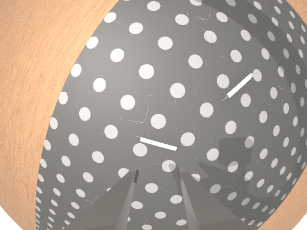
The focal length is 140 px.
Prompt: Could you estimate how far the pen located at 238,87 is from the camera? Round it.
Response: Roughly 20 centimeters.

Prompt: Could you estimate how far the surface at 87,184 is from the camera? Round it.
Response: Roughly 24 centimeters.

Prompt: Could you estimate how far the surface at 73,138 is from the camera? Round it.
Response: Roughly 23 centimeters.

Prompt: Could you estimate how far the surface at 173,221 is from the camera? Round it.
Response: Roughly 25 centimeters.

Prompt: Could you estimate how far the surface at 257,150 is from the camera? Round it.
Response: Roughly 22 centimeters.

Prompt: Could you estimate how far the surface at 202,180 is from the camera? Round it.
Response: Roughly 23 centimeters.

